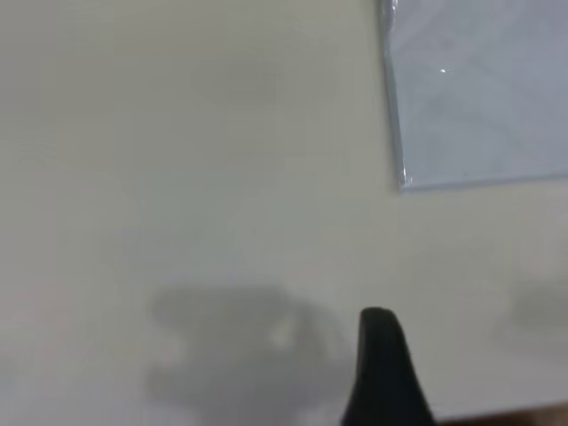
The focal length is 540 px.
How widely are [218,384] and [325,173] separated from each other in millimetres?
182

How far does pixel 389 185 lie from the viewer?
43.6 centimetres

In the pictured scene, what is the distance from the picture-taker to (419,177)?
43.8cm

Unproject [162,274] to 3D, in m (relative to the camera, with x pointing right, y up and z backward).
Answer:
(-0.097, -0.042, -0.415)

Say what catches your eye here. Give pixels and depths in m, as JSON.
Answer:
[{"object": "bag", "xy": [479, 98], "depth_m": 0.449}]

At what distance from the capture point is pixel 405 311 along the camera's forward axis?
0.422 metres

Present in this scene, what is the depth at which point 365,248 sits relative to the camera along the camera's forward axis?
1.403ft

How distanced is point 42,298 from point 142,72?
191mm

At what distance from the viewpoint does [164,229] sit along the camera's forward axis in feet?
1.379

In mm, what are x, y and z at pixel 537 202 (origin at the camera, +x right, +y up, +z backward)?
(199, 13, -441)

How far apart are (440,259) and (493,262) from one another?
0.042 m

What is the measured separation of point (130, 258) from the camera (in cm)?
41.5

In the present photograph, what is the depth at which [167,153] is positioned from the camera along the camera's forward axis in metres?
0.429

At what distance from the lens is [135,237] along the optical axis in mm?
418

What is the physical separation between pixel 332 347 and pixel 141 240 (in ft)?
0.548
